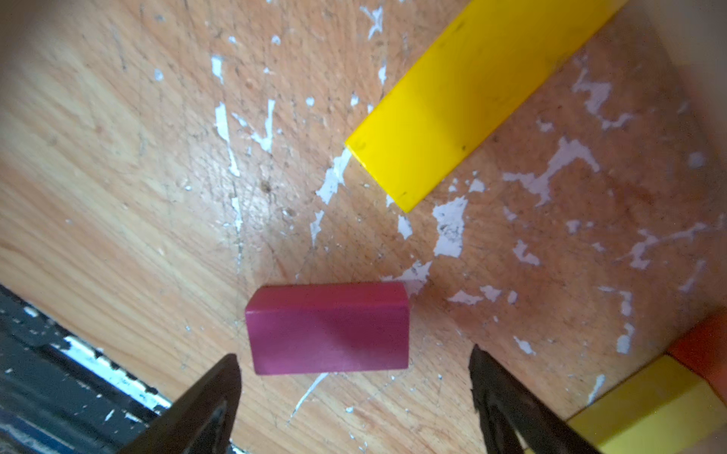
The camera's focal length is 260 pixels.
**Question:** Is the gripper more to the left than the yellow block at 508,41 is? Yes or no?
**Answer:** yes

**Question:** Exercise: find the lateral displacement from the fingertips to the red block at 334,327. Measure in millimeters. Just the number. Count right as positive.
**Answer:** -9

**Question:** how far do the fingers have to go forward to get to the yellow block at 508,41
Measure in millimeters. Just the number.
**Answer:** 21

